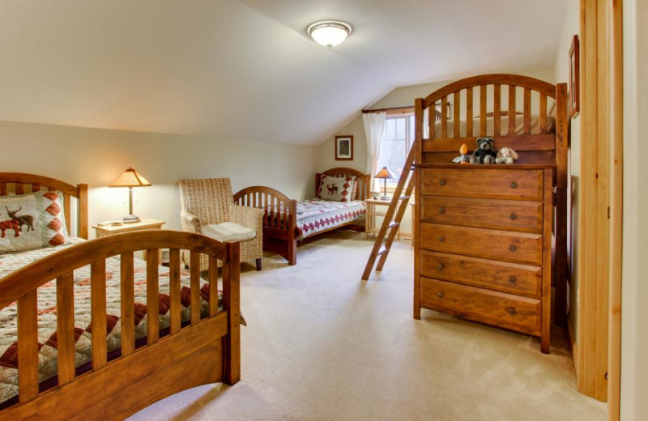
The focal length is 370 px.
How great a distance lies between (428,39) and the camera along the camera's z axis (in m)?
3.66

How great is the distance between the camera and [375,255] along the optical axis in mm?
3600

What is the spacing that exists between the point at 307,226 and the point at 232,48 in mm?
2048

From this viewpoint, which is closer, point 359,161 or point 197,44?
point 197,44

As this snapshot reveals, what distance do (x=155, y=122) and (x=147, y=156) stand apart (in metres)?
0.37

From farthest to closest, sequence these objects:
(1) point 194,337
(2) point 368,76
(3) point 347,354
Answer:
(2) point 368,76
(3) point 347,354
(1) point 194,337

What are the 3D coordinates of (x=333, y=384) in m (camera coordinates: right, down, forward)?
(0.05, 0.89, 1.89)

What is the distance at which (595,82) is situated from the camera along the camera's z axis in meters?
1.69

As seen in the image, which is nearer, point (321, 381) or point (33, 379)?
point (33, 379)

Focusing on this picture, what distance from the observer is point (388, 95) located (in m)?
5.85

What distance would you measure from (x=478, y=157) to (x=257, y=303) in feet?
6.48

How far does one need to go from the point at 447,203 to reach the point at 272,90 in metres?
2.69

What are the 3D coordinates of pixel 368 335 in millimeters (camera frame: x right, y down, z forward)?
(292, 828, 2438)

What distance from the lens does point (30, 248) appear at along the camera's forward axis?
101 inches

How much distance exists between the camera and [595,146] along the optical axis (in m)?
1.70

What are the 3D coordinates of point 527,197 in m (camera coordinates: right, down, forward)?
(1.21, -0.07, 2.20)

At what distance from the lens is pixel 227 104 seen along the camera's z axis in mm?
4184

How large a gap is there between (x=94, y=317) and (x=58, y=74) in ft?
7.91

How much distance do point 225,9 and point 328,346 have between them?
103 inches

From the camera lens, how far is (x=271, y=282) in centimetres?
349

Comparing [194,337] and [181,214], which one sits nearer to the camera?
[194,337]

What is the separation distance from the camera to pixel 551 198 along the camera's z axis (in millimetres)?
2133

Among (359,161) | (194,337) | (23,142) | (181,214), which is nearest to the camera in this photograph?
(194,337)
